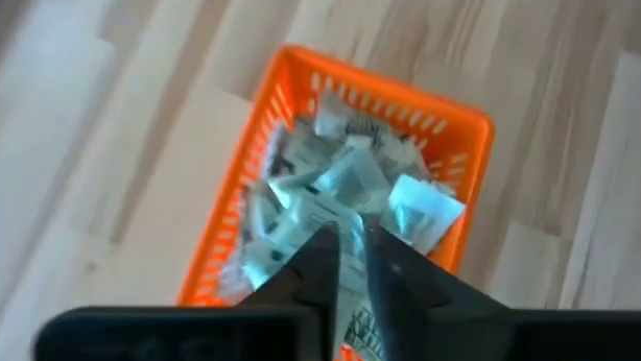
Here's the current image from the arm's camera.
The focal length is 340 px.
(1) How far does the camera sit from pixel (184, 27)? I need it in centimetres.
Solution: around 22 centimeters
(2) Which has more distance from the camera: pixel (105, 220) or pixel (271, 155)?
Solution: pixel (105, 220)
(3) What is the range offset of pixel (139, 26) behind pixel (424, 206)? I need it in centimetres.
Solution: around 7 centimeters
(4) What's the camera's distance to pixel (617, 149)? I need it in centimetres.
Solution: around 23 centimeters
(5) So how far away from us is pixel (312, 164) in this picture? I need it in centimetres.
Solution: around 17 centimeters
